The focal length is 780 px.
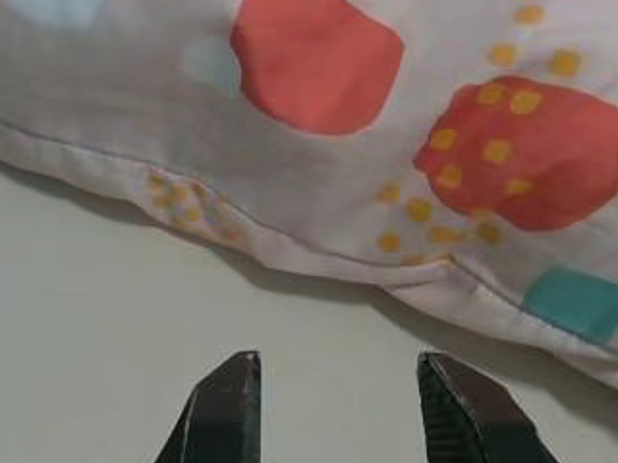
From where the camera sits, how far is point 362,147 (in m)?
0.281

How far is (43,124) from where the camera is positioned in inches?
12.20

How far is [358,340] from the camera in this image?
1.115 feet

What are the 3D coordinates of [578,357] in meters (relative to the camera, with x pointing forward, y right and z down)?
(0.319, 0.109, 0.052)

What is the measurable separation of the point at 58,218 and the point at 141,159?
0.180ft

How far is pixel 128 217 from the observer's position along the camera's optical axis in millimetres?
346

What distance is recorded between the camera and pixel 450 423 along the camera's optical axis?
96mm

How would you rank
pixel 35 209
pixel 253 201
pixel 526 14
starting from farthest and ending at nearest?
pixel 35 209 → pixel 253 201 → pixel 526 14

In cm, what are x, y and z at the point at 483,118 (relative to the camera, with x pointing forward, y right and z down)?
(27.9, 6.1, -3.9)

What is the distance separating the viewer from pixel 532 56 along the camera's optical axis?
10.84 inches

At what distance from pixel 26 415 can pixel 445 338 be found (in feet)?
0.595

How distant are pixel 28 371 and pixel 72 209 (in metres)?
0.076

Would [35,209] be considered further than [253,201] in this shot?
Yes

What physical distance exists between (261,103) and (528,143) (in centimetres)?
9.5

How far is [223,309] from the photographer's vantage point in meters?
0.334

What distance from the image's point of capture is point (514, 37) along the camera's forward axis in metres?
0.276

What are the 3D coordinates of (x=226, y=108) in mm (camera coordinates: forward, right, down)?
(285, -30, -44)

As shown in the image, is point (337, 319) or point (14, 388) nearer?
point (14, 388)

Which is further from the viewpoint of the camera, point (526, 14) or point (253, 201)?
point (253, 201)

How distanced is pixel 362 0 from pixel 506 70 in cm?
5.6

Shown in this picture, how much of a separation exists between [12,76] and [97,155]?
0.145 ft

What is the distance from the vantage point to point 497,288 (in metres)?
0.309

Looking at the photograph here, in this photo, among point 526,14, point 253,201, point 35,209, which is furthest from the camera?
point 35,209
